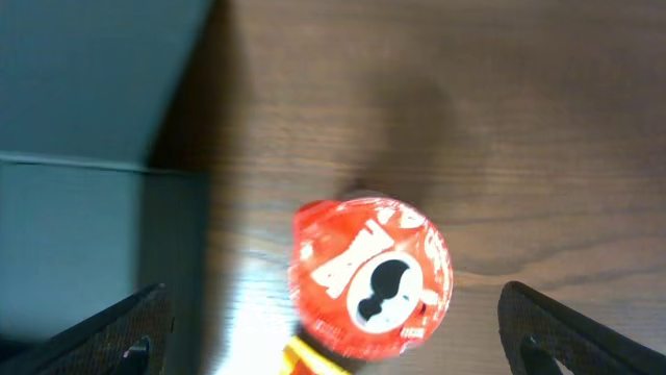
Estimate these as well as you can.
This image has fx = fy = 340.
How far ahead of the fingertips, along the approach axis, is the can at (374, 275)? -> 1.7 in
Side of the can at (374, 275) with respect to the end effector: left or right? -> right
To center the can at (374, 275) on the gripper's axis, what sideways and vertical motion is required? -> right: 0.7 in and down: 0.9 in
